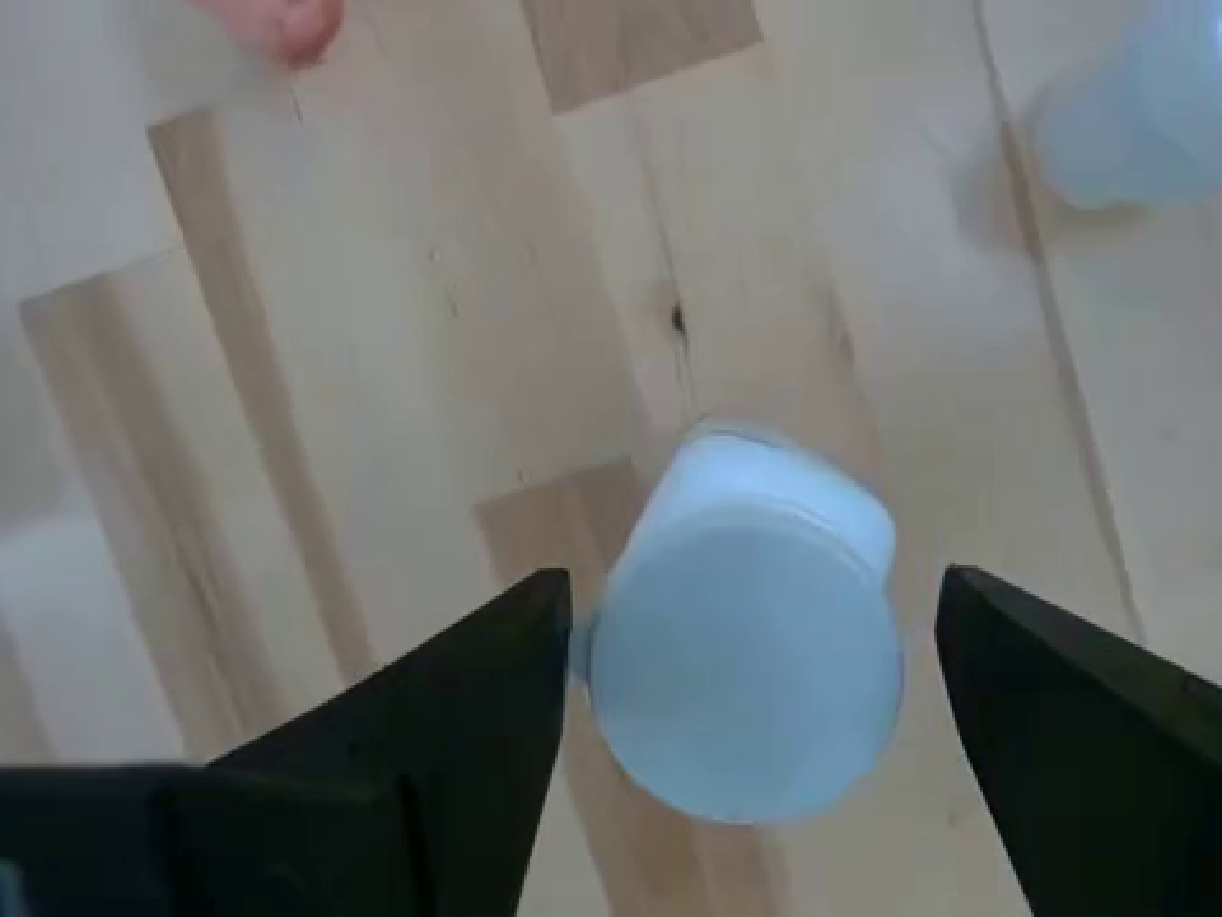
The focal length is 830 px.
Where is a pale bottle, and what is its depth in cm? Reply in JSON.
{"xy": [1205, 103], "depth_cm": 11.5}
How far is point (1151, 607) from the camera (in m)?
0.180
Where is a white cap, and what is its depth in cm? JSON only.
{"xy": [747, 625], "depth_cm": 9.9}
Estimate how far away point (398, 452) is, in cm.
18.6
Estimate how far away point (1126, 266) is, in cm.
17.1
